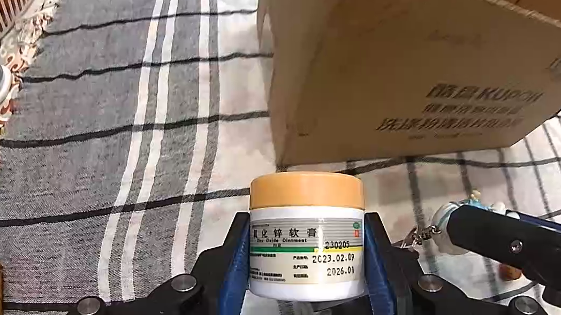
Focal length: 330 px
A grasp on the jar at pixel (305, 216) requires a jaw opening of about 0.035 meters.
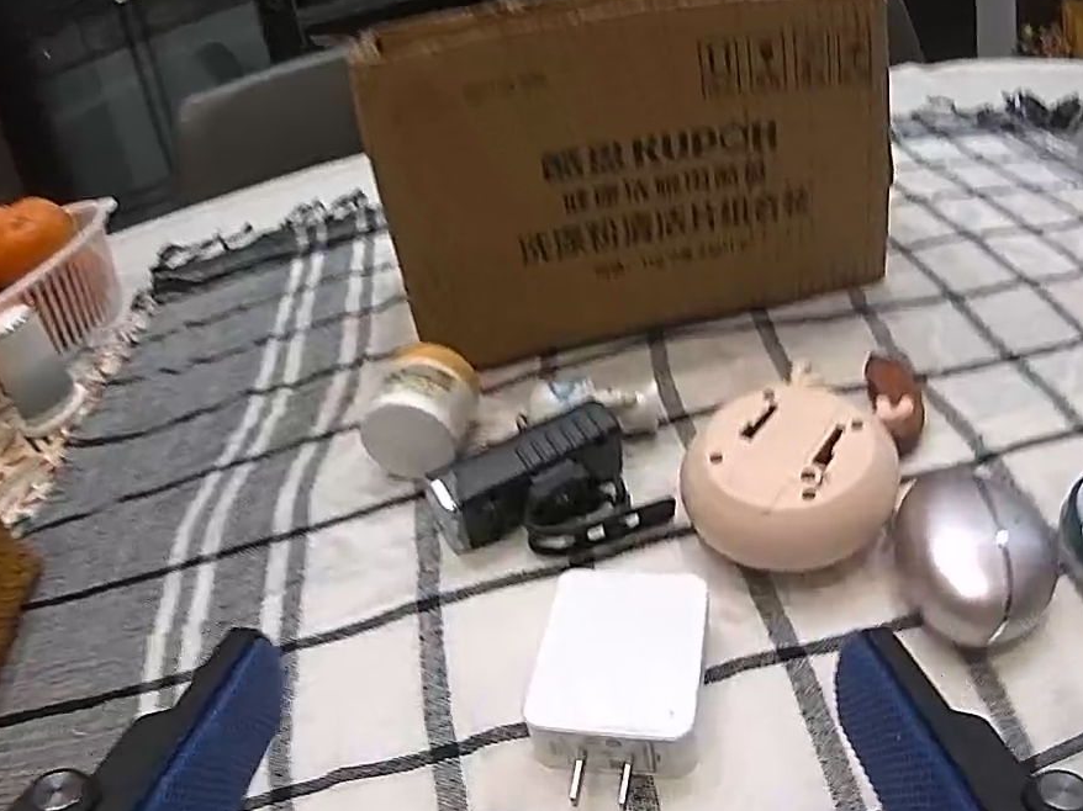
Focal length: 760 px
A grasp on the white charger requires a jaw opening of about 0.043 meters.
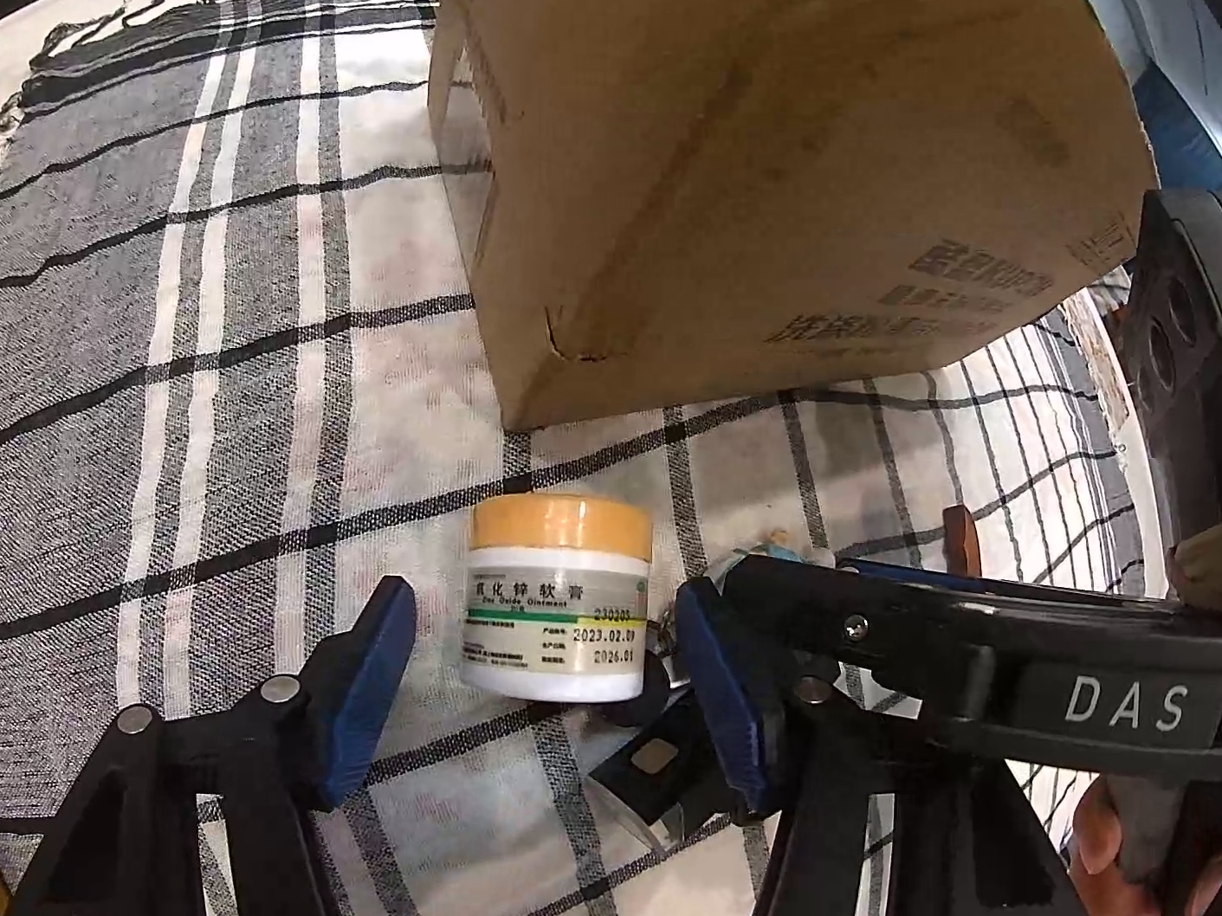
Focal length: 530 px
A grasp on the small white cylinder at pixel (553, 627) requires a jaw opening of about 0.036 meters.
